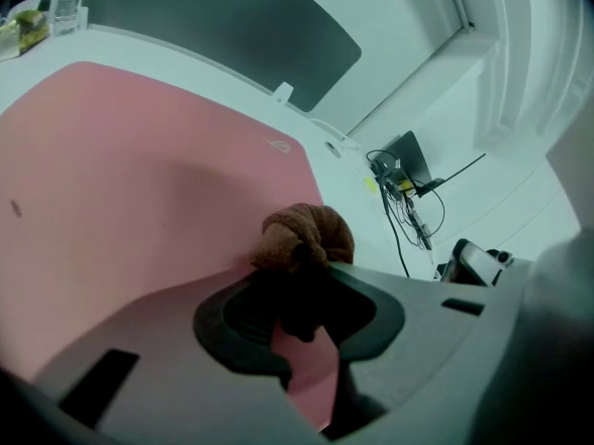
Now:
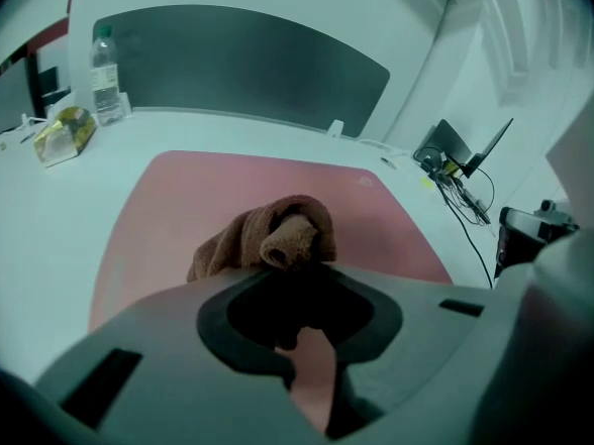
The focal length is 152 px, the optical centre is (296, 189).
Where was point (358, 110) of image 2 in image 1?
[315, 84]
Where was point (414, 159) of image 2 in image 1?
[365, 158]
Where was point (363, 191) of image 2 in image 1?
[268, 152]
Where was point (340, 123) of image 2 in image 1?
[290, 88]
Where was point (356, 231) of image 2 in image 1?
[211, 183]
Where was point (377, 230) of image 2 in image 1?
[251, 195]
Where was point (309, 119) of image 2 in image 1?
[254, 73]
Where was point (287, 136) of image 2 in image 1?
[216, 79]
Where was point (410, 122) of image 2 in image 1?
[378, 126]
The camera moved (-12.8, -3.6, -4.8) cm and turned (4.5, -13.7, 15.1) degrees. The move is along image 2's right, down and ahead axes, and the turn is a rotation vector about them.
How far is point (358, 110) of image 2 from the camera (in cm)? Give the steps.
In image 1: (315, 84)
Lens distortion: too large to triangulate
Depth ≈ 41.6 cm
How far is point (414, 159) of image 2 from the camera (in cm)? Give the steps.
In image 1: (365, 158)
Lens distortion: too large to triangulate
Depth ≈ 51.5 cm
